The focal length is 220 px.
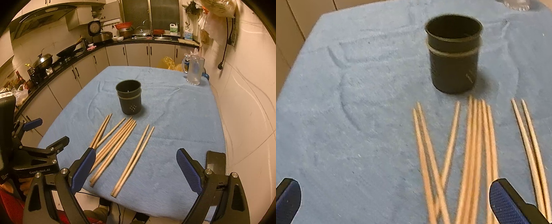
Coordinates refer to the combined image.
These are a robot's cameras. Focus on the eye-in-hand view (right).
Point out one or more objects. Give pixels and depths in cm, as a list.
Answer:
- upright black cup (453, 54): 28.4 cm

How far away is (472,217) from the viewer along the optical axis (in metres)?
0.214

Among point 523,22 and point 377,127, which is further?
point 523,22

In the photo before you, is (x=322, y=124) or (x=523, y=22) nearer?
(x=322, y=124)

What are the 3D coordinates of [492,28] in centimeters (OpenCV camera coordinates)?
(18.2, -18.9, 45.9)

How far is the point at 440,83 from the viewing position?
334 mm

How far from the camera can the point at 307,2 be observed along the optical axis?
1359 millimetres

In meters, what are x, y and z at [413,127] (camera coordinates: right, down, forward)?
(0.000, 0.021, 0.307)

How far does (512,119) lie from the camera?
0.297 meters

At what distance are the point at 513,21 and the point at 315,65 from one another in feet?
1.568

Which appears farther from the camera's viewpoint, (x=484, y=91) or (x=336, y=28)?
(x=336, y=28)

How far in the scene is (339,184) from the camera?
25.8 centimetres

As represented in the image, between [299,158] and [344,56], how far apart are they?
0.243 metres

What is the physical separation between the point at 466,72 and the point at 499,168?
0.462 ft

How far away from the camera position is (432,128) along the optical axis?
30.3 centimetres

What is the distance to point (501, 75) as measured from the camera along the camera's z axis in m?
0.358

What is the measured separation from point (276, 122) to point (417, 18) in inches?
15.60

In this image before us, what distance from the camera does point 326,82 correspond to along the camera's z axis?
1.292 feet
